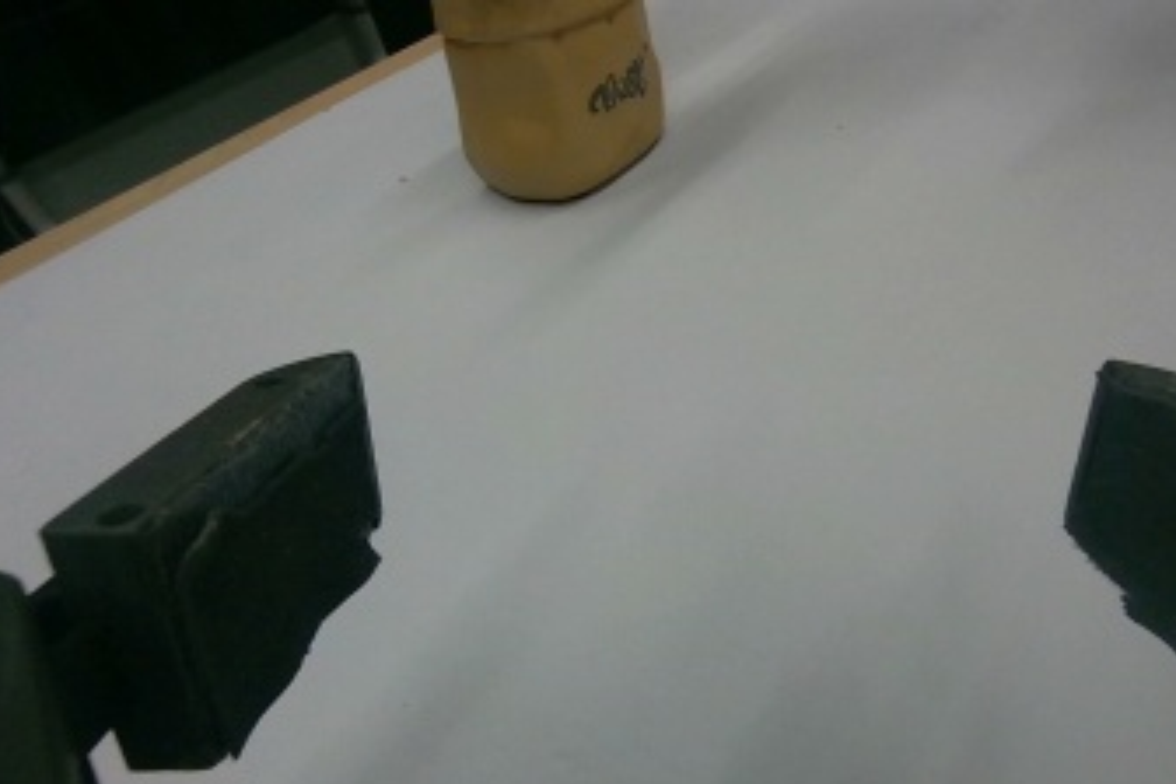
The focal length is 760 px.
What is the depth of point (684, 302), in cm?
23.7
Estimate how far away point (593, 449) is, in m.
0.198
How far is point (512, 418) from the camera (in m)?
0.211
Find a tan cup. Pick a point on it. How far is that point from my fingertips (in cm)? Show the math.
Where the fingertips would meet: pixel (736, 434), depth ~ 11.2 cm
Tan cup: pixel (551, 61), depth ~ 25.9 cm
Forward = object depth - fingertip depth = 25.9 - 11.2 = 14.7 cm
Right of the fingertips ~ -5.0 cm
Down from the fingertips ~ -12.5 cm
Straight-line distance = sqrt(forward**2 + right**2 + down**2) = sqrt(14.7**2 + (-5.0)**2 + (-12.5)**2) = 19.9 cm
